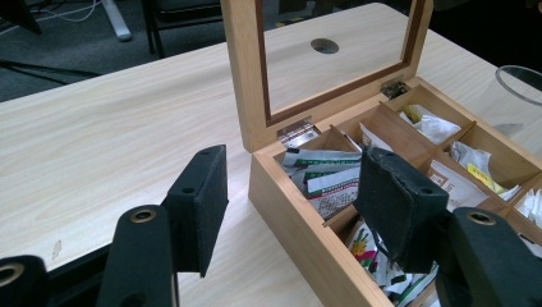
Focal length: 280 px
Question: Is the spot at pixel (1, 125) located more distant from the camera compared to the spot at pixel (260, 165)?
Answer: Yes.

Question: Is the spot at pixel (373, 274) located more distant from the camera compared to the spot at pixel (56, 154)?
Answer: No.

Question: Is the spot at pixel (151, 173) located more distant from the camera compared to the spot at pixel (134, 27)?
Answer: No.

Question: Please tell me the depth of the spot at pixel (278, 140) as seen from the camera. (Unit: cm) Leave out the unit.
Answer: 23.8

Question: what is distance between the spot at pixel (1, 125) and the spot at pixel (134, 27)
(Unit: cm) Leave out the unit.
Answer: 148.3

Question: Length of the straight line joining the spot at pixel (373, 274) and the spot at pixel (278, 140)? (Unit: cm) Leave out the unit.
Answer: 12.3

